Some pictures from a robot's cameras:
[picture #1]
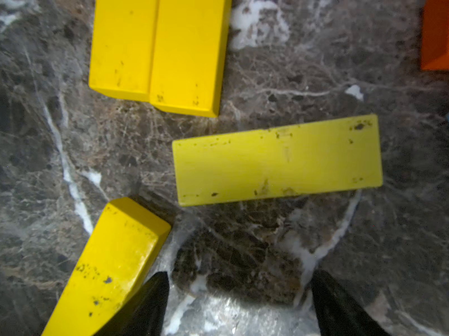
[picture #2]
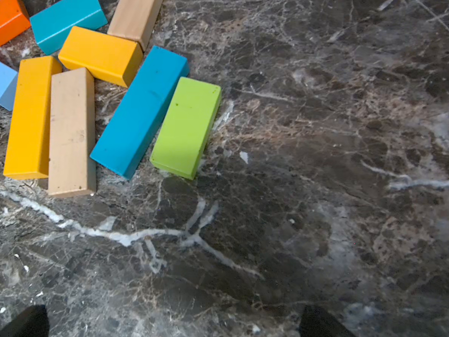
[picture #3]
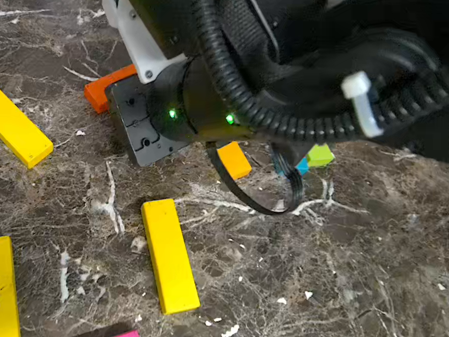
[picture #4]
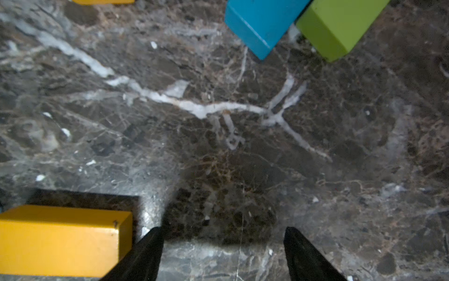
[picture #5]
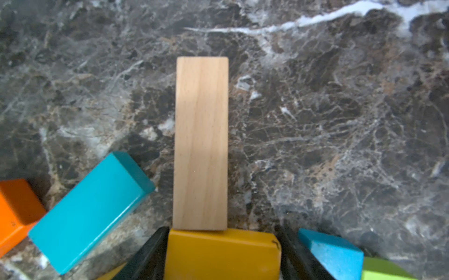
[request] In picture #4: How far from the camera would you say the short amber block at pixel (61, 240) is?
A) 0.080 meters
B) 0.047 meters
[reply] A)
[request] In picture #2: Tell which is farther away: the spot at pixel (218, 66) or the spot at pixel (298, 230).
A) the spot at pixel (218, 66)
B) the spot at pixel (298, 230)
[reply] A)
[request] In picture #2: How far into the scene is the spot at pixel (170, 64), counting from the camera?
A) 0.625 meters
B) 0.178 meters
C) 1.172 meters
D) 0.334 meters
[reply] B)
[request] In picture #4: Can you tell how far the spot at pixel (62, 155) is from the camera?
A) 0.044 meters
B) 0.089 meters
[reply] B)
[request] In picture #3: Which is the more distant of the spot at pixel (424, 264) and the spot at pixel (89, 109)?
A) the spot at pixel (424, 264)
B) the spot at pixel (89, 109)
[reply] A)
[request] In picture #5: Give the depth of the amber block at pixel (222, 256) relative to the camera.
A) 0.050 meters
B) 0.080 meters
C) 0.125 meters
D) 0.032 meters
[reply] B)
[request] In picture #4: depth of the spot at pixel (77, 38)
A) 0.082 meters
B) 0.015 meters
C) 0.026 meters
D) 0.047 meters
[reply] A)
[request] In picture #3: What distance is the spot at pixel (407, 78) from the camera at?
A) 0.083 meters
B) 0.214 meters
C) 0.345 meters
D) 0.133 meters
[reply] D)
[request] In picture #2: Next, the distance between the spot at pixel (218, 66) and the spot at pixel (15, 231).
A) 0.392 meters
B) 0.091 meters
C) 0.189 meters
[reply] C)
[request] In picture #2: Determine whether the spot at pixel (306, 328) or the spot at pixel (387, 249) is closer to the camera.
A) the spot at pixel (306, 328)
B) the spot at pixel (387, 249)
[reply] A)
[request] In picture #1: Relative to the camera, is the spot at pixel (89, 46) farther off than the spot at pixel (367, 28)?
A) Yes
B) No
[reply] A)
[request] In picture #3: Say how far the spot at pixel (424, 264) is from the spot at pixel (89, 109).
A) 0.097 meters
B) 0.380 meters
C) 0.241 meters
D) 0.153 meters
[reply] B)
